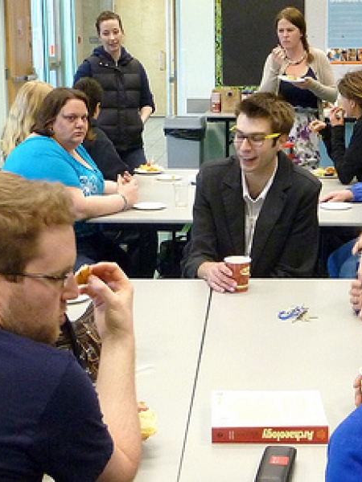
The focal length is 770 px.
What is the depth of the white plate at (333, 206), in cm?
403.1
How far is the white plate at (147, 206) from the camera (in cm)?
394.7
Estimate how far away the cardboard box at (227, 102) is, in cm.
822.7
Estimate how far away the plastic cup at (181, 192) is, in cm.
416.8
